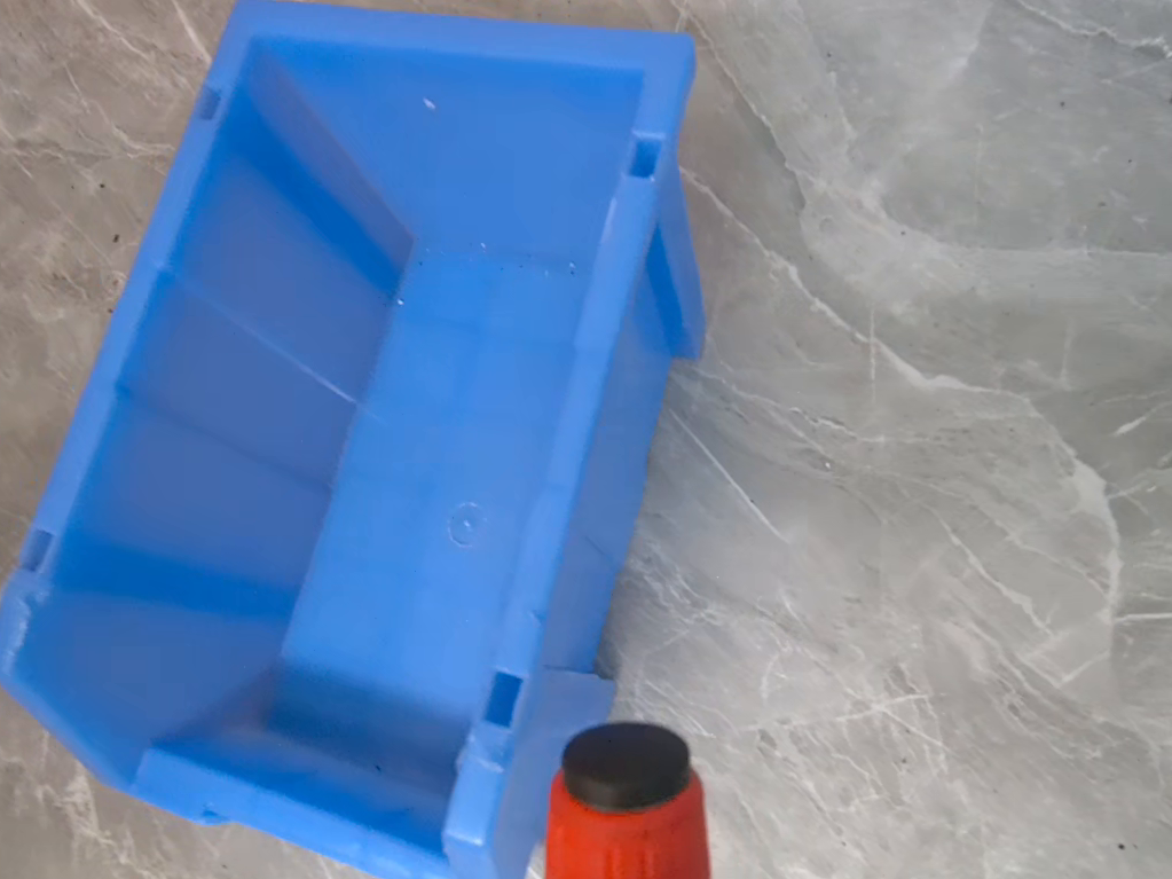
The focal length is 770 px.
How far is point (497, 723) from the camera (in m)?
0.181
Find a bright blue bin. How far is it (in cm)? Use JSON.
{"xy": [306, 605], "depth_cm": 31.4}
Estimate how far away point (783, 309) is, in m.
0.307
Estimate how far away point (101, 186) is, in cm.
39.0
